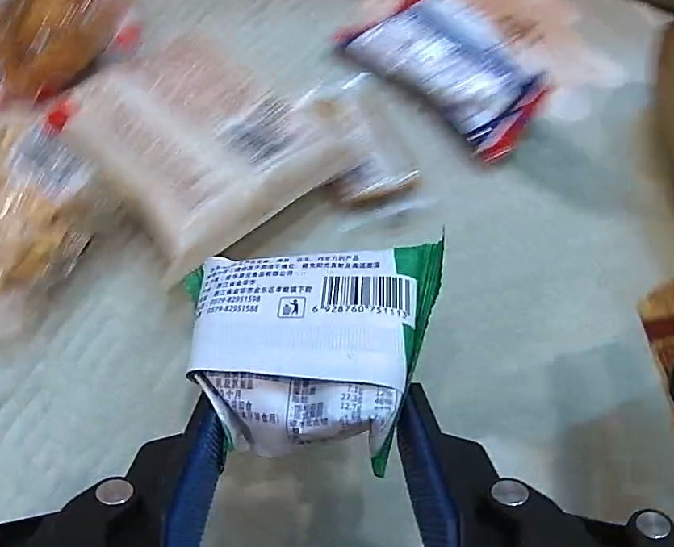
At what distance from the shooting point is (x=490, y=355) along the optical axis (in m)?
0.21

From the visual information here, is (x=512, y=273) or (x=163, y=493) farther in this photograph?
(x=512, y=273)

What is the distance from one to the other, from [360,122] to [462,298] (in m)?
0.10

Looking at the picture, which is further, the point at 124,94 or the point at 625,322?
the point at 625,322

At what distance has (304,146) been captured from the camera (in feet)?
0.65

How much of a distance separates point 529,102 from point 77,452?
282 mm

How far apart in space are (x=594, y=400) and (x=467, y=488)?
164 mm

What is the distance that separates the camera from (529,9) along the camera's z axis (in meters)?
0.34

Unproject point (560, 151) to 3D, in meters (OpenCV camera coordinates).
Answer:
(0.137, -0.074, 0.276)

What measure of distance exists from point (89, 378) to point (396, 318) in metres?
0.12

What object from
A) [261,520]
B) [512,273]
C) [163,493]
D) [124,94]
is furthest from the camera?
[512,273]

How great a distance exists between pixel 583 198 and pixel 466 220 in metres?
0.09

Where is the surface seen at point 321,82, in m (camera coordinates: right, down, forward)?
(-0.007, -0.104, 0.258)

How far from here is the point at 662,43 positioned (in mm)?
248

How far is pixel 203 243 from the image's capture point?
0.576ft

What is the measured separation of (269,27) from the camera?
0.881ft

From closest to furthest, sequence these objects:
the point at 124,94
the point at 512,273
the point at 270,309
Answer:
the point at 270,309
the point at 124,94
the point at 512,273

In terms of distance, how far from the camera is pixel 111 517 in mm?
67

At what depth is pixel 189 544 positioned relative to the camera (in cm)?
7.6

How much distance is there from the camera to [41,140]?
15.7cm

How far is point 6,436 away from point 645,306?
0.24 m

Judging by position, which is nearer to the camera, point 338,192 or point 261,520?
point 261,520

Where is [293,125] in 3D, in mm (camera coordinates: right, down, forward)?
(-18, -63, 204)
